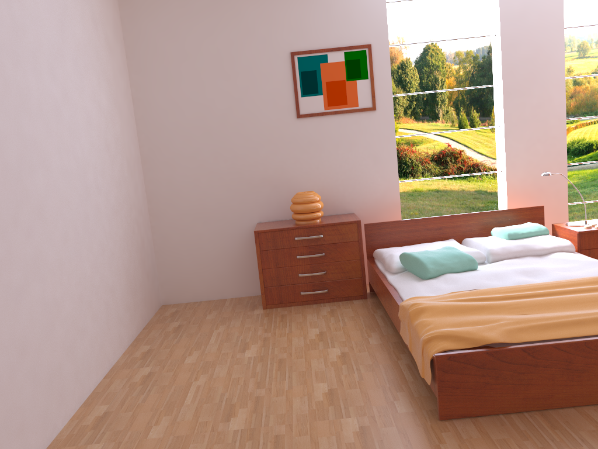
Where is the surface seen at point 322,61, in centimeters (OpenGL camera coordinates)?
(18, 130, -413)

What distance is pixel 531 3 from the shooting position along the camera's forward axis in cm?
410

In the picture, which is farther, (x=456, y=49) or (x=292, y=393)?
(x=456, y=49)

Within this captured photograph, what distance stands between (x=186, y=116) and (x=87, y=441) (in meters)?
2.61

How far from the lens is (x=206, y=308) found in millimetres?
4180

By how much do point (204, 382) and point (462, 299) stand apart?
146cm

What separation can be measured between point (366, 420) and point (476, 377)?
1.68 feet

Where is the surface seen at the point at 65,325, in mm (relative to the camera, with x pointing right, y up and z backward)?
(-1182, -513, -2625)

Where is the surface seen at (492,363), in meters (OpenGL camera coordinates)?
(0.81, -0.59, -2.18)

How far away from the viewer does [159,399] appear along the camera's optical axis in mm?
2689

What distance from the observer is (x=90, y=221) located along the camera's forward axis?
121 inches

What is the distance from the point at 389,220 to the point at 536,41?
183 centimetres

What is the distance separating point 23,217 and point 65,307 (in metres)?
0.56

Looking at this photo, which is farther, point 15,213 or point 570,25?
point 570,25

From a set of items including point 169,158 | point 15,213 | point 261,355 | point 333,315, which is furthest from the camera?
point 169,158

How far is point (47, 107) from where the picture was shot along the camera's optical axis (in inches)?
105

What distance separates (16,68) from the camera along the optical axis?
239cm

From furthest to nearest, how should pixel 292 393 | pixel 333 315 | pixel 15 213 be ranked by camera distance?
pixel 333 315
pixel 292 393
pixel 15 213

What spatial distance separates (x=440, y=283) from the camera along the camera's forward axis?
10.3ft

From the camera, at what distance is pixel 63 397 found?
8.28 ft

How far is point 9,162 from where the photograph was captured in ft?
7.39

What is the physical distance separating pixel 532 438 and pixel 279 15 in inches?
134

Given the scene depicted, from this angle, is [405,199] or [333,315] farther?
[405,199]
